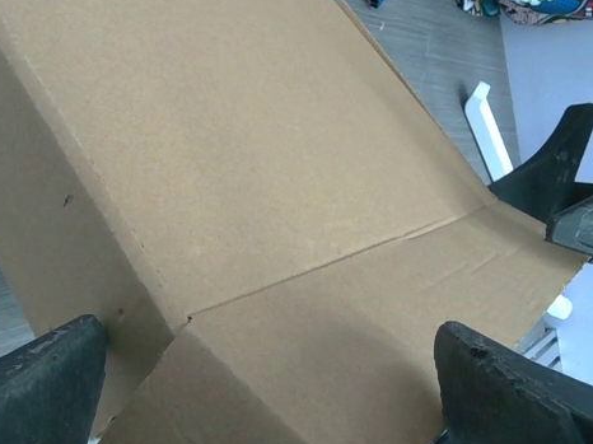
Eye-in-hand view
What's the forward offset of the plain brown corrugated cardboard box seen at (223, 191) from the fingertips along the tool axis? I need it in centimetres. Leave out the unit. 4.2
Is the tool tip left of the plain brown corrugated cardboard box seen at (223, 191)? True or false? False
